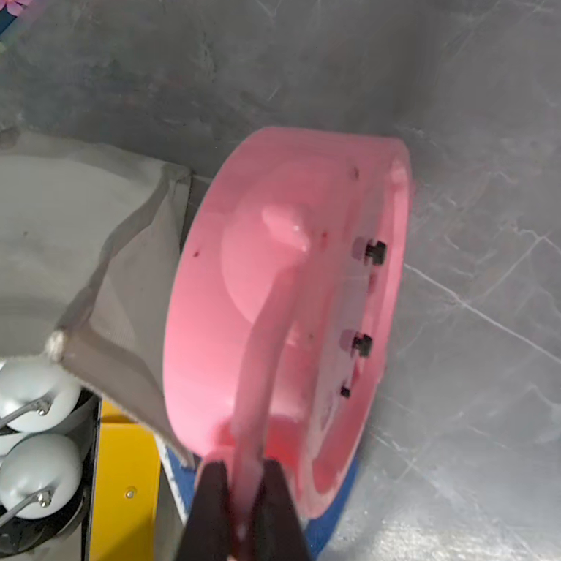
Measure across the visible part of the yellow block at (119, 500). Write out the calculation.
Real size ≈ 3.9 cm
Opposite edges: (93, 498), (157, 504)
Apparent size = sqrt((157 - 93)^2 + (504 - 498)^2) = 64 px
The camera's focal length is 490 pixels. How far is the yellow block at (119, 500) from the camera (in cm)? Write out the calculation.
Distance from the camera = focal length * real size / apparent size = 490 * 3.9 / 64 = 29.9 cm
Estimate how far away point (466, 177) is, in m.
0.259
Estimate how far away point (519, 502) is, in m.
0.248
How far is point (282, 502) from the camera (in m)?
0.080
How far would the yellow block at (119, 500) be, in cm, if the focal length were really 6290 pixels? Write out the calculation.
Distance from the camera = focal length * real size / apparent size = 6290 * 3.9 / 64 = 383.3 cm
